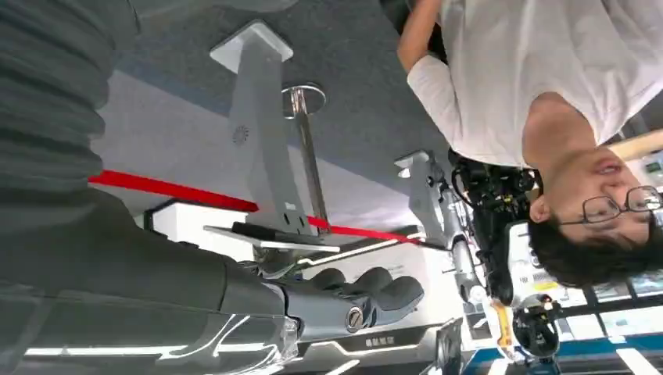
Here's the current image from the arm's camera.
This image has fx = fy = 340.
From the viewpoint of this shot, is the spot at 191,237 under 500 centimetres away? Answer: yes
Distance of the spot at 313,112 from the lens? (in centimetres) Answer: 240.9
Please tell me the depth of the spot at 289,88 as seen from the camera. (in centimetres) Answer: 207.1
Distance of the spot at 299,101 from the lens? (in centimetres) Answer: 207.2
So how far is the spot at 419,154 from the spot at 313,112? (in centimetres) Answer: 154.9
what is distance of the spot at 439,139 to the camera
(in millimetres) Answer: 3378
